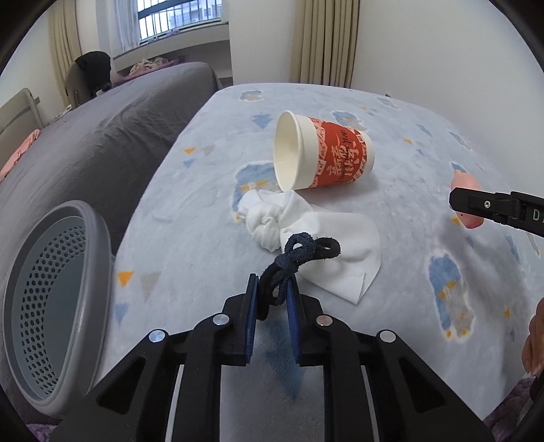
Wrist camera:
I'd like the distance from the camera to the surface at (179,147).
9.9 inches
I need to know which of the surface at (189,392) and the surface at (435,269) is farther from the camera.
the surface at (435,269)
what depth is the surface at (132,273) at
5.5 inches
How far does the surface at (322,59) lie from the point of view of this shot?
49.3 inches
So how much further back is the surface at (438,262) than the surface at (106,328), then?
1.4 inches
